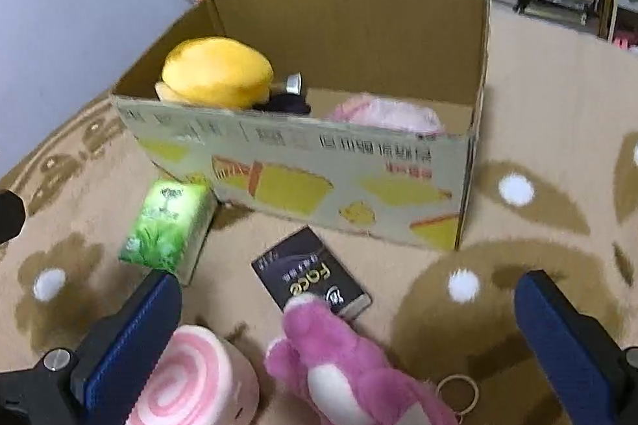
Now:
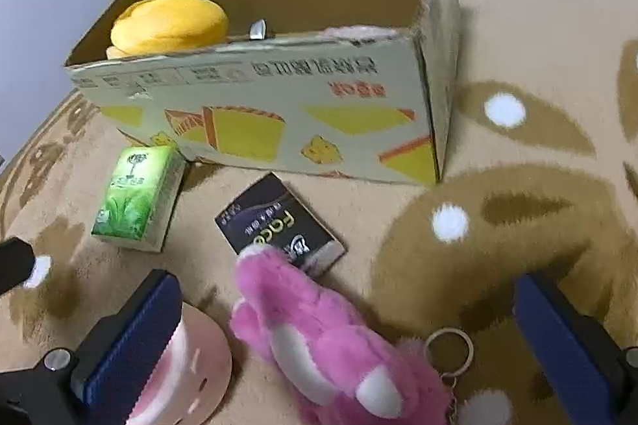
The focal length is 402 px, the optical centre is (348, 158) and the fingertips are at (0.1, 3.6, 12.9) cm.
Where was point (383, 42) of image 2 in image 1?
[443, 140]
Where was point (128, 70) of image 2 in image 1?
[187, 115]
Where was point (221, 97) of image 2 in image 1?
[276, 156]
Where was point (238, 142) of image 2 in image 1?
[279, 195]
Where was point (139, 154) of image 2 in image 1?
[174, 189]
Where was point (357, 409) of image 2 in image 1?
out of view
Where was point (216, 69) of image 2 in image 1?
[281, 134]
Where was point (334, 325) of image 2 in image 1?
[372, 367]
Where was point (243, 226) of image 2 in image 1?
[281, 273]
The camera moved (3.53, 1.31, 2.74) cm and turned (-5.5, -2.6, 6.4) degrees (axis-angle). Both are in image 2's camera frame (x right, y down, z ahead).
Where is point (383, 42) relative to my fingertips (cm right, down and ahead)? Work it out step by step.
In image 1: (443, 140)
Lens distortion: small
With the camera's turn undone = (443, 140) rotated by (5.5, 2.6, -6.4) degrees = (459, 89)
Shift in x = 459 - 383 = 76 px
Pixels from centre = 459 - 348 = 111 px
Depth = (focal length · move right - pixels from centre · move ahead) / shift = (402 · 3.53 - 111 · 2.74) / 76 = (1419.06 - 304.14) / 76 = 1114.92 / 76 = 14.7 cm
Right of the camera ≈ 1.3 cm
Down from the camera ≈ -4.4 cm
From the fingertips = (right, down, depth) - fingertips = (1.3, -4.4, 14.7) - (0.1, 3.6, 12.9) = (1.2, -8.0, 1.8) cm
If I closed now, would that point be between the fingertips? no
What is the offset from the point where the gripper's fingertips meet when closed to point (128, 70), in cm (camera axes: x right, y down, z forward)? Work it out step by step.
In image 1: (187, 115)
Lens distortion: too large to triangulate
Depth by eye ≈ 19.9 cm
Right of the camera ≈ -12.4 cm
Down from the camera ≈ -5.0 cm
From the fingertips = (right, down, depth) - fingertips = (-12.4, -5.0, 19.9) - (0.1, 3.6, 12.9) = (-12.5, -8.6, 7.0) cm
If I closed now, would that point be between the fingertips? no
